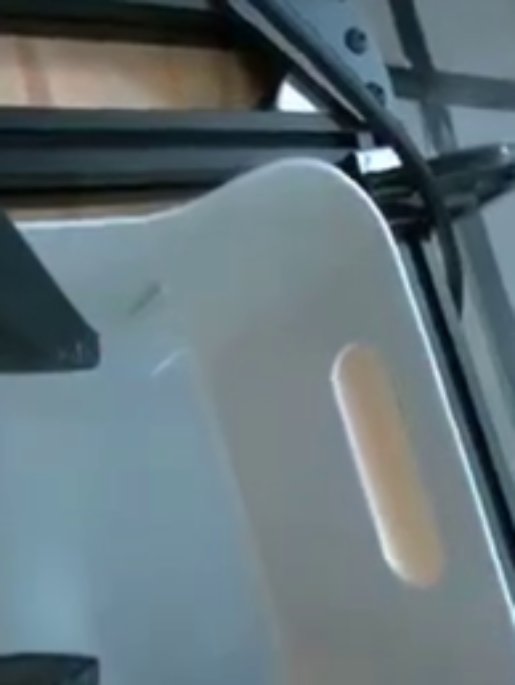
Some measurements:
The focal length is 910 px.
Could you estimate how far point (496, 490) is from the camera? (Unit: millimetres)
298
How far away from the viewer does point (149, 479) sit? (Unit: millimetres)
244
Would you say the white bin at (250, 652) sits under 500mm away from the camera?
yep
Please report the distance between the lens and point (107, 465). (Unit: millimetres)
239
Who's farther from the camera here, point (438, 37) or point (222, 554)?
point (438, 37)
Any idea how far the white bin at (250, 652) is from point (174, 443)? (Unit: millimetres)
61
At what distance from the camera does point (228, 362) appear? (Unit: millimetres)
250
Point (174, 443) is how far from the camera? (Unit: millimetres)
251
